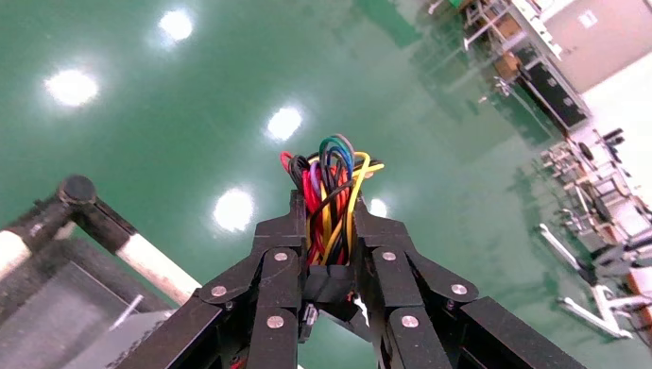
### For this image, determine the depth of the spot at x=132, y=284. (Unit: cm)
Roughly 43.0 cm

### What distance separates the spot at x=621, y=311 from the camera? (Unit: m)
Roughly 3.759 m

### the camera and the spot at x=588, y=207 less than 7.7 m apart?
Yes

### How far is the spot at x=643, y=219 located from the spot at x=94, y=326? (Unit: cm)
Roughly 537.3 cm

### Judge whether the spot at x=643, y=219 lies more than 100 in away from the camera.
Yes

